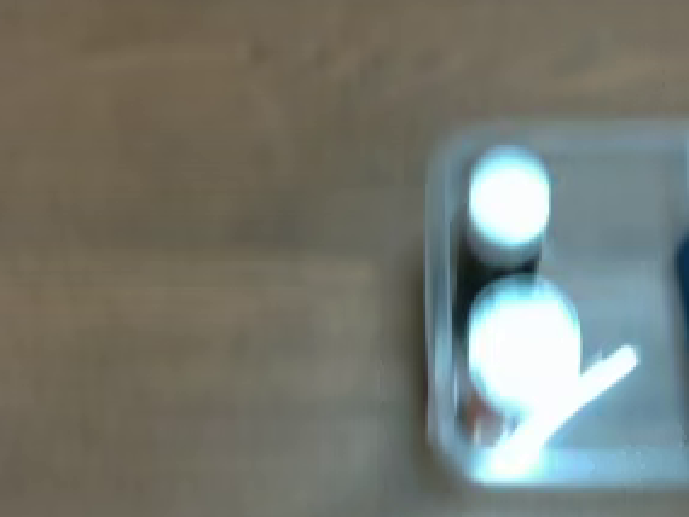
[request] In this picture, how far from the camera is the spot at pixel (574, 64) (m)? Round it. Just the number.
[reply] 0.42
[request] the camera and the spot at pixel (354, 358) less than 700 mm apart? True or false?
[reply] True.
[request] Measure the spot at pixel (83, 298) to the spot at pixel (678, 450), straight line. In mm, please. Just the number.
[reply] 290
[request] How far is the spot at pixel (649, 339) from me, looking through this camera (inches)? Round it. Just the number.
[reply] 14
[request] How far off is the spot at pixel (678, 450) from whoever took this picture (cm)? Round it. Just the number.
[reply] 34
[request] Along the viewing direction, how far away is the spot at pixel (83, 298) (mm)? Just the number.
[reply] 394
